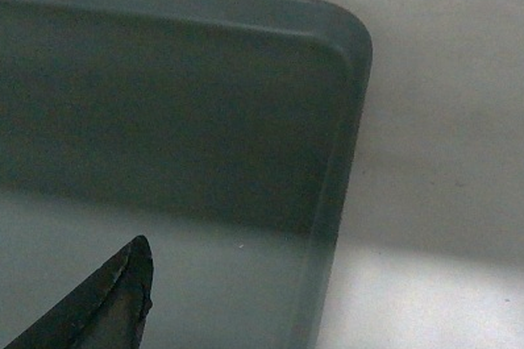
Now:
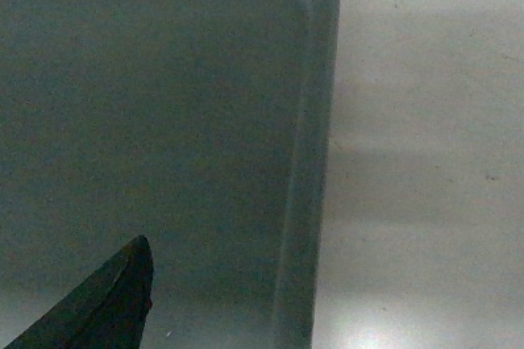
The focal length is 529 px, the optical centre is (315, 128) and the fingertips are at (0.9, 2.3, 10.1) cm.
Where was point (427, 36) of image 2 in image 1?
[427, 94]
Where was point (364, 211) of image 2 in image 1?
[375, 195]
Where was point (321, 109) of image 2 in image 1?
[352, 128]
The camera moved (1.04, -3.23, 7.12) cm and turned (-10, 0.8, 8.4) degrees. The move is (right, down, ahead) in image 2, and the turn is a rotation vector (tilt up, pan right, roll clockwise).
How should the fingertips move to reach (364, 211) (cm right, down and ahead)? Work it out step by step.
Match in image 1: (375, 195)
Lens distortion: small
Corrected for the turn = (375, 195) rotated by (10, -0.8, -8.4) degrees = (370, 94)
Disparity in y = 94 − 211 = -117 px
Pixels from centre = 94 − 128 = -34 px
Depth = (focal length × move down − pixels from centre × move ahead) / disparity = (529 × (-3.23) − (-34) × 7.12) / (-117) = (-1708.67 − (-242.08)) / (-117) = -1466.59 / (-117) = 12.5 cm
Right of the camera = (x − centre x) × depth / focal length = (364 − 315) × 12.5 / 529 = 1.2 cm
Down from the camera = (y − centre y) × depth / focal length = (211 − 128) × 12.5 / 529 = 2.0 cm
From the fingertips = (right, down, depth) − fingertips = (1.2, 2.0, 12.5) − (0.9, 2.3, 10.1) = (0.3, -0.3, 2.4) cm
Between the fingers? no
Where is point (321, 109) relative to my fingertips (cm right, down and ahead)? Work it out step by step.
Match in image 1: (352, 128)
Lens distortion: small
Corrected for the turn = (352, 128) rotated by (10, -0.8, -8.4) degrees = (338, 30)
Disparity in y = 30 − 109 = -79 px
Pixels from centre = 30 − 128 = -98 px
Depth = (focal length × move down − pixels from centre × move ahead) / disparity = (529 × (-3.23) − (-98) × 7.12) / (-79) = (-1708.67 − (-697.76)) / (-79) = -1010.91 / (-79) = 12.8 cm
Right of the camera = (x − centre x) × depth / focal length = (321 − 315) × 12.8 / 529 = 0.1 cm
Down from the camera = (y − centre y) × depth / focal length = (109 − 128) × 12.8 / 529 = -0.5 cm
From the fingertips = (right, down, depth) − fingertips = (0.1, -0.5, 12.8) − (0.9, 2.3, 10.1) = (-0.8, -2.8, 2.7) cm
Between the fingers? no
